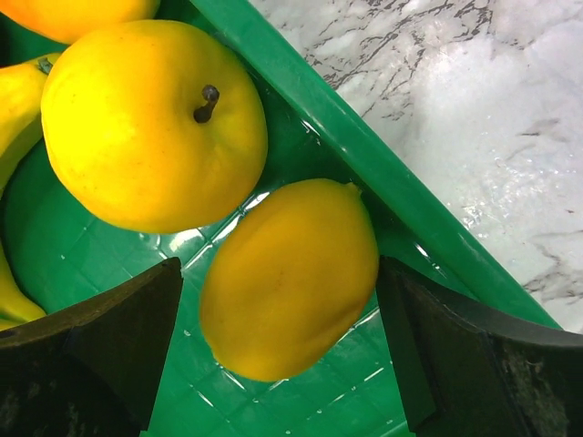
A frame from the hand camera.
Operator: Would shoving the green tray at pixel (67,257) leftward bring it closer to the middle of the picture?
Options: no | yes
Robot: no
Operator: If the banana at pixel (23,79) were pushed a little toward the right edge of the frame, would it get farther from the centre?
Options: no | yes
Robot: no
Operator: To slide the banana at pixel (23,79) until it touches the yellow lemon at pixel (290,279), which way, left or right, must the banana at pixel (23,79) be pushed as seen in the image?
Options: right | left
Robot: right
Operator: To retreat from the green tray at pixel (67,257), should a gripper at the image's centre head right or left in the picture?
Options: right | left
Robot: right
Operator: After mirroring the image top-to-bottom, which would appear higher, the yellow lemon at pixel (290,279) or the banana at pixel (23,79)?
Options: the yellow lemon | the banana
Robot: the yellow lemon
